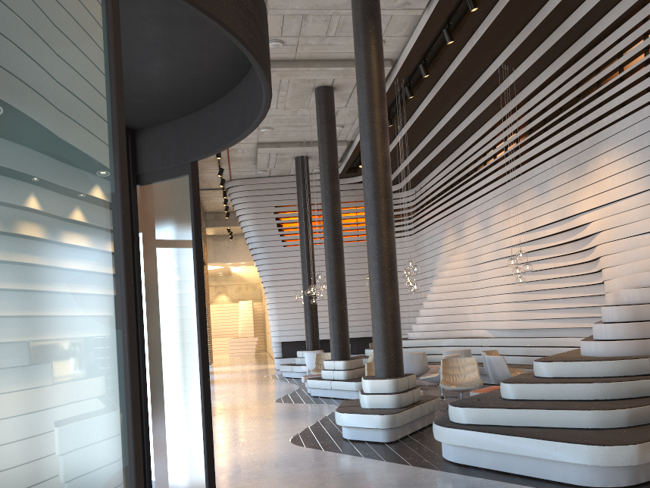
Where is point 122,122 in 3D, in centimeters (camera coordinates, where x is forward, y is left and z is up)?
(177, 52, 31)

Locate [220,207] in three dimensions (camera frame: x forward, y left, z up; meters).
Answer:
(26.17, 4.04, 1.40)

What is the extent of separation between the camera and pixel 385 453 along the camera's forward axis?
7066 mm

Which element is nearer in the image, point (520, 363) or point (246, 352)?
point (520, 363)

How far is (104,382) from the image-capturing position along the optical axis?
5.41 ft

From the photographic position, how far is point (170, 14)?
2771 mm

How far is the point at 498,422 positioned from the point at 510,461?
448mm

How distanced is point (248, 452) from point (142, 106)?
16.2 ft

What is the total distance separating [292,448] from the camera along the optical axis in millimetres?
7674

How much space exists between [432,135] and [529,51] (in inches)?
192

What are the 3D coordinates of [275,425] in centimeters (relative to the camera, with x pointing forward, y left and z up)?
(952, 72, -263)

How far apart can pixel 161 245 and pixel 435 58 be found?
9.26 meters

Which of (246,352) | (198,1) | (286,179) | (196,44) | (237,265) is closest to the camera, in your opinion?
(198,1)

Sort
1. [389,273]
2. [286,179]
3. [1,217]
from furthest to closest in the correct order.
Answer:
[286,179] > [389,273] > [1,217]

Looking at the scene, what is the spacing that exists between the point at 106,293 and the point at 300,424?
26.7ft

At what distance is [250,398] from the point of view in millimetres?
13259

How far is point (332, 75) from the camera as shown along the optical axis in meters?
12.7

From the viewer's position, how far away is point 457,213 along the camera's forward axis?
1608 centimetres

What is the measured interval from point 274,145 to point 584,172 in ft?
30.0

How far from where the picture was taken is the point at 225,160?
1900 cm

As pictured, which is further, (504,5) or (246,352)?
(246,352)

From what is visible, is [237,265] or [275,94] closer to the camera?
[275,94]

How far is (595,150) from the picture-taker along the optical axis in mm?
9758
